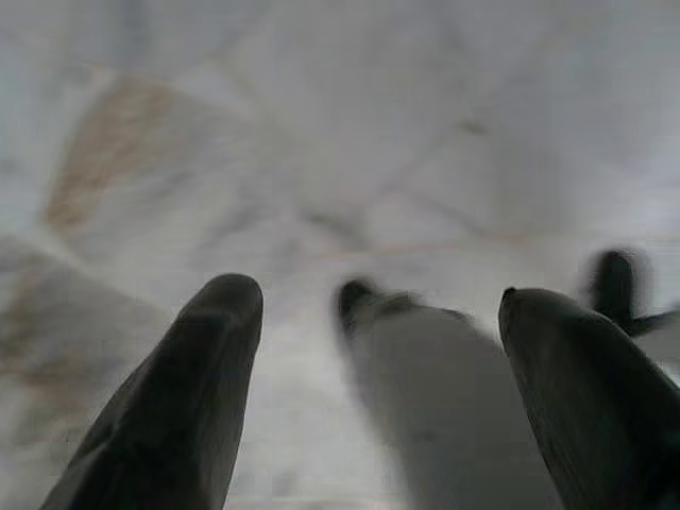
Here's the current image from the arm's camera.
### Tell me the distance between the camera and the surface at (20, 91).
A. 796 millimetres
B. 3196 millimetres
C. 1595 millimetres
A. 796 millimetres

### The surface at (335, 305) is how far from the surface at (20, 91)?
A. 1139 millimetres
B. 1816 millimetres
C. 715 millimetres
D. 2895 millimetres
C. 715 millimetres

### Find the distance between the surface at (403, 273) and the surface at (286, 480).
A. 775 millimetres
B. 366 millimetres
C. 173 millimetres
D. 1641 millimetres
B. 366 millimetres

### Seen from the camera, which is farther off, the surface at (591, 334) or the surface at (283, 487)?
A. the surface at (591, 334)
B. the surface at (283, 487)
B. the surface at (283, 487)

